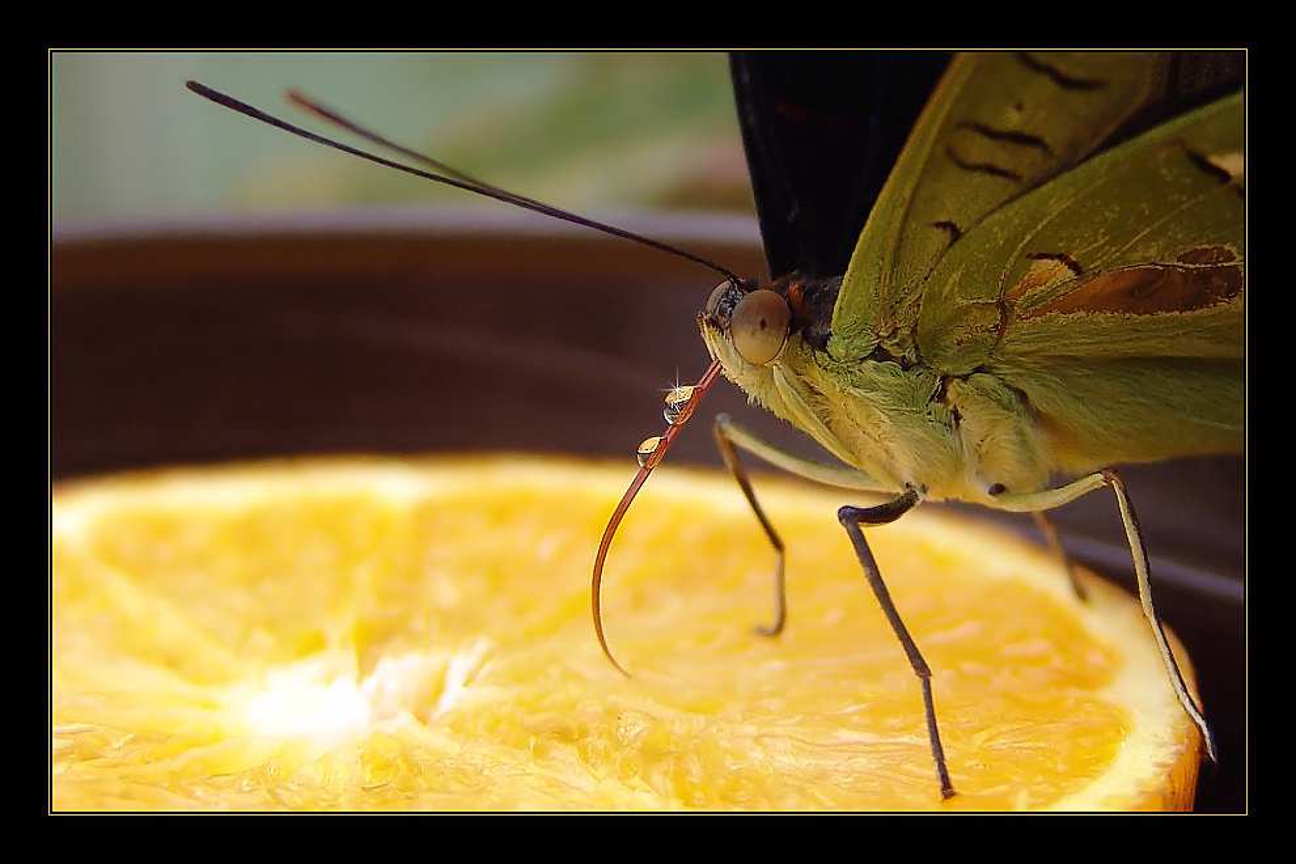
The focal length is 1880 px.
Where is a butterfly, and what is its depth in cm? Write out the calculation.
Location: (975, 288)
Endpoints: (198, 92), (1242, 257)
Apparent size = √((1242 - 198)² + (257 - 92)²) = 1057 px
True size ≈ 4.5 cm
Depth = focal length · true size / apparent size = 1880 · 4.5 / 1057 = 8.0 cm
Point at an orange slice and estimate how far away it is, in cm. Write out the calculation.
Location: (522, 677)
Endpoints: (59, 622), (1167, 685)
Apparent size = √((1167 - 59)² + (685 - 622)²) = 1110 px
True size ≈ 5.3 cm
Depth = focal length · true size / apparent size = 1880 · 5.3 / 1110 = 9.0 cm
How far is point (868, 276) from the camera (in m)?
0.080
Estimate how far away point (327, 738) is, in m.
0.083
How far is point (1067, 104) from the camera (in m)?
0.075
